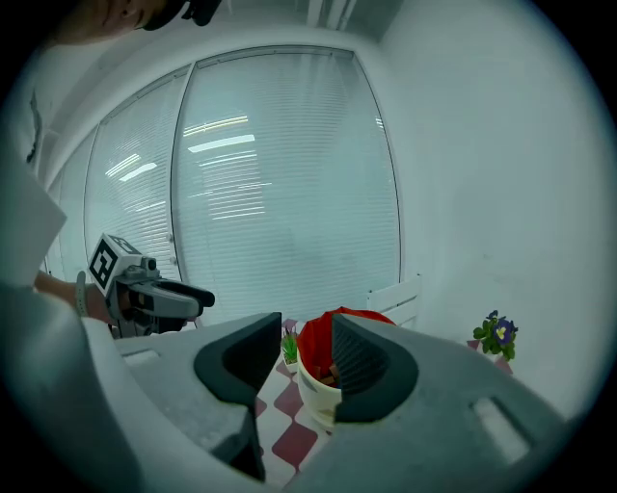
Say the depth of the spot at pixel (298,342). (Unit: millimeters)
Roughly 233 millimeters from the viewpoint.
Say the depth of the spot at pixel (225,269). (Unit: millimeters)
Roughly 593 millimeters from the viewpoint.
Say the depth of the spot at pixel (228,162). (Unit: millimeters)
Roughly 552 millimeters from the viewpoint.
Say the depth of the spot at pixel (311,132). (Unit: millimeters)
Roughly 583 millimeters from the viewpoint.
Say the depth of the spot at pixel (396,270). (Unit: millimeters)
Roughly 702 millimeters from the viewpoint.
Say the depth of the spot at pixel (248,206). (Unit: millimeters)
Roughly 584 millimeters from the viewpoint.
